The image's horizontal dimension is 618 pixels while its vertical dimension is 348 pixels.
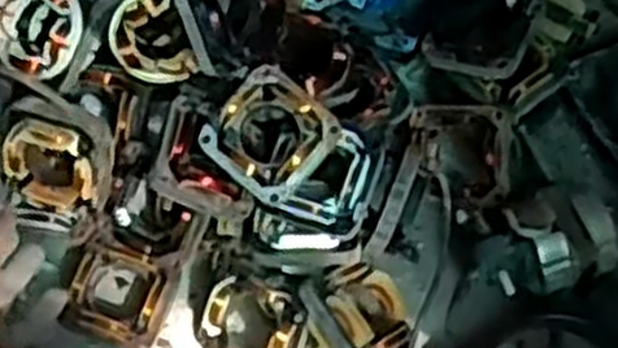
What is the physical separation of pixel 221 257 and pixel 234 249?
0.044 feet

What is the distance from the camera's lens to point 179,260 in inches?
31.67

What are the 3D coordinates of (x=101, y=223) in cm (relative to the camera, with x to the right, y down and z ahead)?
(-16.2, 3.9, 80.4)

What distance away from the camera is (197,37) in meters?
0.732

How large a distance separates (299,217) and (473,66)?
19.1cm

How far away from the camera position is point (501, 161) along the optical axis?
826 millimetres

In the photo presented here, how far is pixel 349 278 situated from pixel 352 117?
13.2 centimetres

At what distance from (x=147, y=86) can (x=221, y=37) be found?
0.331 feet

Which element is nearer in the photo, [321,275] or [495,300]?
[321,275]

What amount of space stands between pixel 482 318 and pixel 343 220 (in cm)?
15.8

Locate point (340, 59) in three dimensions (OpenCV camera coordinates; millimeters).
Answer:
(25, -89, 796)

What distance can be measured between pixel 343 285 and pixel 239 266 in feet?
0.275

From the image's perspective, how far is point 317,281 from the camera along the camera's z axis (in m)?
0.753

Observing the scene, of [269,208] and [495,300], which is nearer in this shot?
[269,208]

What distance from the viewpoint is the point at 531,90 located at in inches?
33.20

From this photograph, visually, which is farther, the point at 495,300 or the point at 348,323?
the point at 495,300

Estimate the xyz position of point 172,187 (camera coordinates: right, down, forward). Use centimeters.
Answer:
(-9.9, 1.0, 74.2)

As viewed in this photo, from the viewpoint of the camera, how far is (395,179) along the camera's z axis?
2.575 ft

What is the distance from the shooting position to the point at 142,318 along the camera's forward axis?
79.1 cm

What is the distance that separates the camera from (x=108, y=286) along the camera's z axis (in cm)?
82.8

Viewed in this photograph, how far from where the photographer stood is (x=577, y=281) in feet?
2.575
